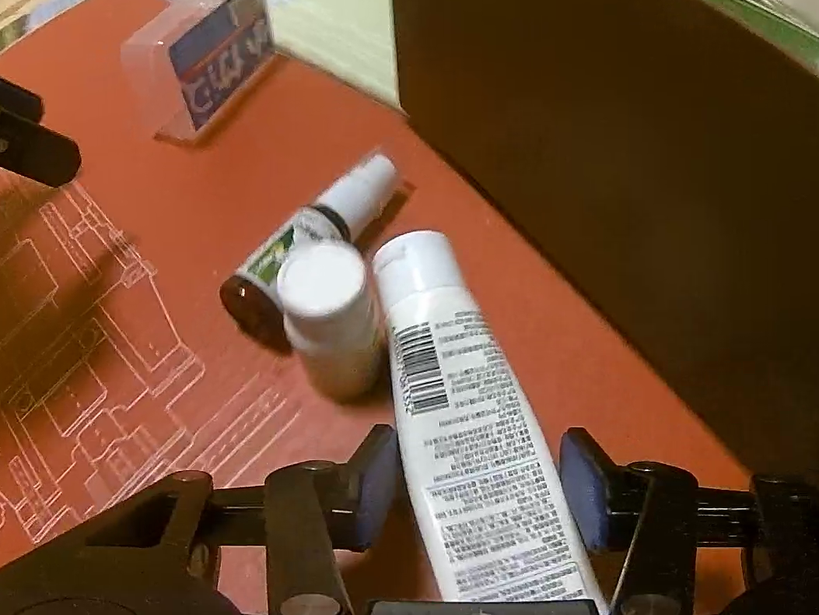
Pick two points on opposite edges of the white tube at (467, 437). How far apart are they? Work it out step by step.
Real span ≈ 3.2 cm
Edges: (402, 462), (533, 414)
Apparent span = √((533 − 402)² + (462 − 414)²) = 140 px
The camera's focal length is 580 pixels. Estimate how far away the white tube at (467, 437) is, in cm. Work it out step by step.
Depth = focal length × real span ÷ apparent span = 580 × 3.2 ÷ 140 = 13.3 cm
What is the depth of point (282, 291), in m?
0.146
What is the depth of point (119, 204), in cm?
22.2
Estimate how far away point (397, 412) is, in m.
0.138
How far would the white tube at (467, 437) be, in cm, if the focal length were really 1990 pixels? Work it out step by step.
Depth = focal length × real span ÷ apparent span = 1990 × 3.2 ÷ 140 = 45.5 cm
